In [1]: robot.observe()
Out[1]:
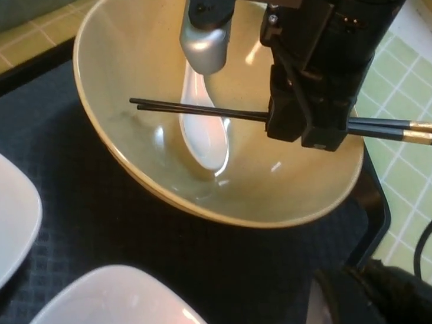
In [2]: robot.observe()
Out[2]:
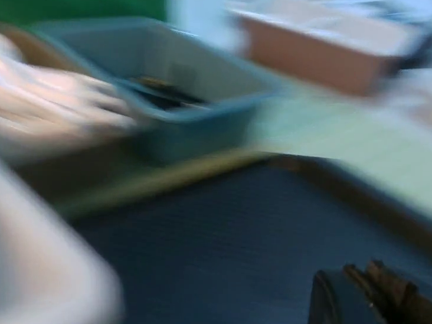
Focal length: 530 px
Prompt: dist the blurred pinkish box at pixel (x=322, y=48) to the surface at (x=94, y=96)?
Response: Close to 52.2 cm.

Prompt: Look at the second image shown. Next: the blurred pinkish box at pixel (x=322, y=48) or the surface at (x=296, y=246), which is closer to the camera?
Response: The surface at (x=296, y=246) is nearer.

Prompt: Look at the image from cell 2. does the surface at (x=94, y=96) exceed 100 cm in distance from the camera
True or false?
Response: False.

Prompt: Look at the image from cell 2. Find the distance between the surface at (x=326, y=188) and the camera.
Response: That's 69.1 cm.

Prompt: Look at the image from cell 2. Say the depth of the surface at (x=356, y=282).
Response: That's 10.9 cm.

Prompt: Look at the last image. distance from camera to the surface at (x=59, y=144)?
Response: It's about 50.9 cm away.

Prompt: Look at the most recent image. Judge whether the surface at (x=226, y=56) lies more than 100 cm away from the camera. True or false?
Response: False.

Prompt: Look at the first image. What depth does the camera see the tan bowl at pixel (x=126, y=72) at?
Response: It's roughly 42.5 cm from the lens.

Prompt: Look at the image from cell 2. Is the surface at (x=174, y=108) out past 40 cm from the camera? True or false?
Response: True.

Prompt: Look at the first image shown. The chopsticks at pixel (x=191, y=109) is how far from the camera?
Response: It's roughly 42.0 cm from the lens.

